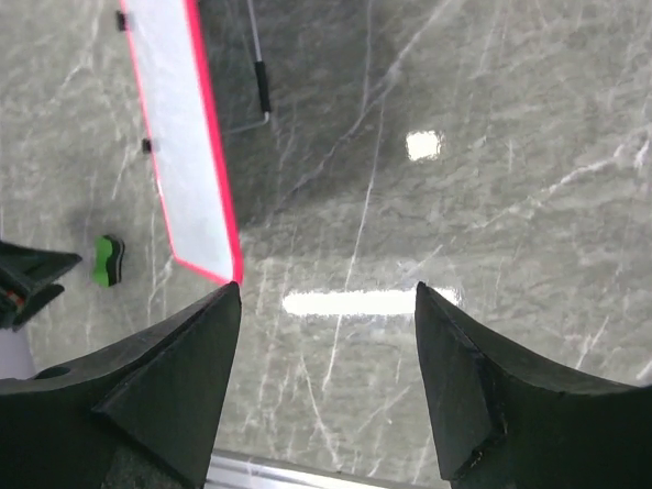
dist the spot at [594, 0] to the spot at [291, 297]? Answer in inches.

about 15.4in

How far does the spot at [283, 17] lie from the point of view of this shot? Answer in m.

about 0.441m

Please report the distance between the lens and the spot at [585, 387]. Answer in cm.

about 6.2cm

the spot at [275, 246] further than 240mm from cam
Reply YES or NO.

YES

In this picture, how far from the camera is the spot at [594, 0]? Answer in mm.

about 319mm

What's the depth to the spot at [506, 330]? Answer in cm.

about 39.5cm

